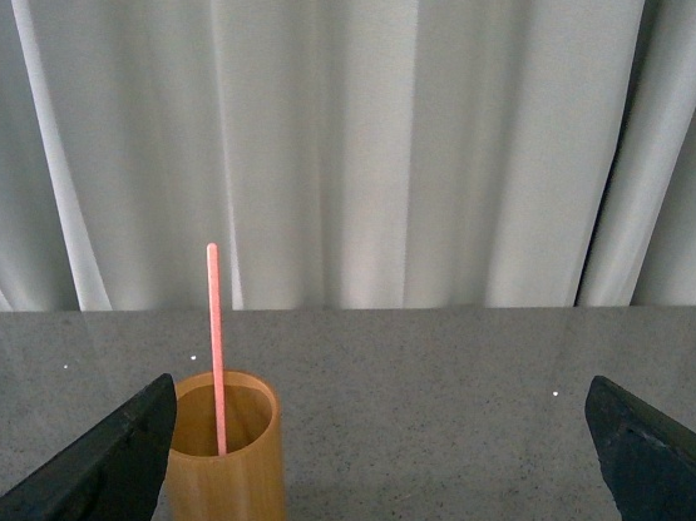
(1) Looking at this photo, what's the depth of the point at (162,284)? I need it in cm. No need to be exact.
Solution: Roughly 64 cm from the viewpoint.
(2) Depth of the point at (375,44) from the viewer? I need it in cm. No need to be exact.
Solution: The camera is 50 cm from the point at (375,44).
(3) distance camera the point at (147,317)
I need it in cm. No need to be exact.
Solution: Depth: 62 cm.
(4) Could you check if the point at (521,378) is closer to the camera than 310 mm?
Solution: no
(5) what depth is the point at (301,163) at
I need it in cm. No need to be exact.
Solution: It's roughly 57 cm from the lens.
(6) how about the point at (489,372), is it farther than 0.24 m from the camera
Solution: yes
